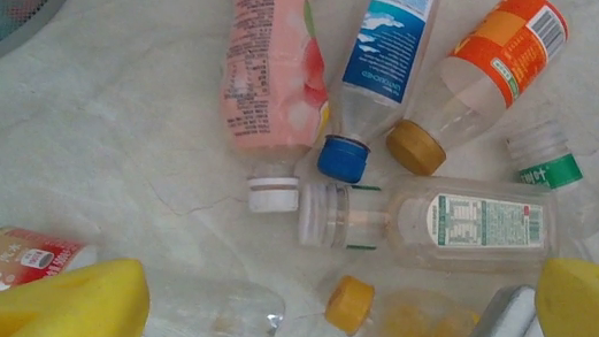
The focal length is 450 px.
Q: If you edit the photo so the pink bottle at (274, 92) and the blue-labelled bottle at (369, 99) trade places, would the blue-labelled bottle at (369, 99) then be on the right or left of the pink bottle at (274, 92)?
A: left
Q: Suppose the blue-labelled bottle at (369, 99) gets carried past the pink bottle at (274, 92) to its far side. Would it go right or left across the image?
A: left
